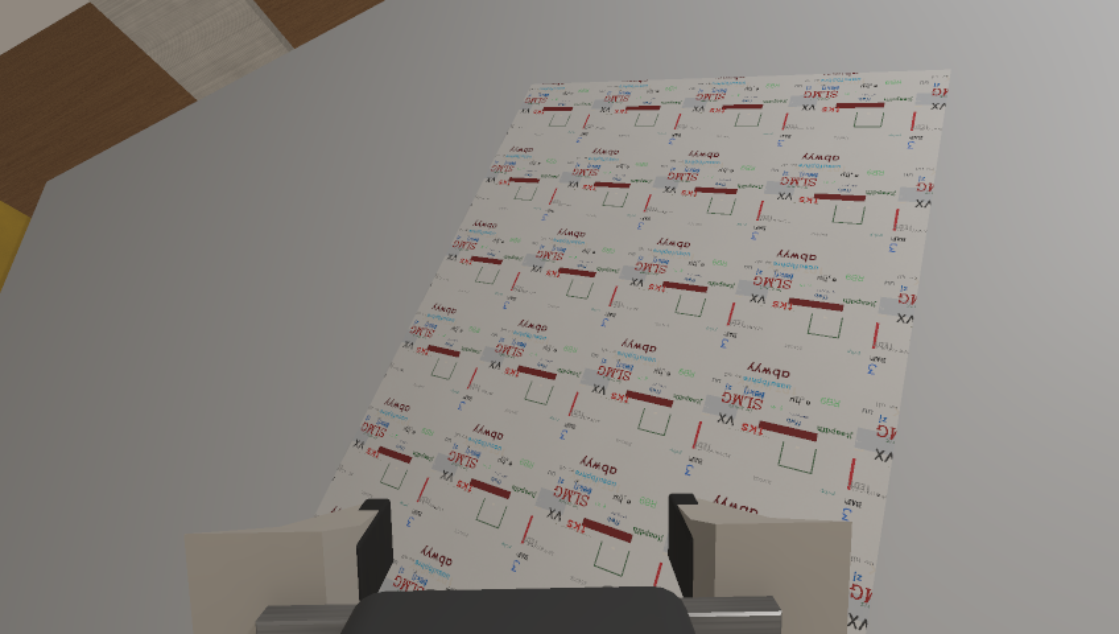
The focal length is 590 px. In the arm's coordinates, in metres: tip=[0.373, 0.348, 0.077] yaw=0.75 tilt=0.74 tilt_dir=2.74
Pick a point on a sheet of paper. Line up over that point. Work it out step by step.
Sheet of paper: pixel (659, 330)
Where the gripper would land if lowered straight down: (589, 557)
Error right in the picture ≈ 0.033 m
Error up in the picture ≈ 0.084 m
Picture right, in the arm's axes = (cos(yaw), sin(yaw)) = (cos(0.75), sin(0.75)) = (0.732, 0.682)
Picture up, in the arm's axes = (-sin(yaw), cos(yaw)) = (-0.682, 0.732)
Move = error right * picture right + error up * picture up = 0.033 * (0.732, 0.682) + 0.084 * (-0.682, 0.732) = (-0.033, 0.084) m
Goal = tip + move = (0.373, 0.348) + (-0.033, 0.084) = (0.340, 0.432) m
Length of the move = sqrt((-0.033)^2 + 0.084^2) = 0.090 m
Lined up before the move (within 0.02 m)? 0.090 >= 0.02, so no
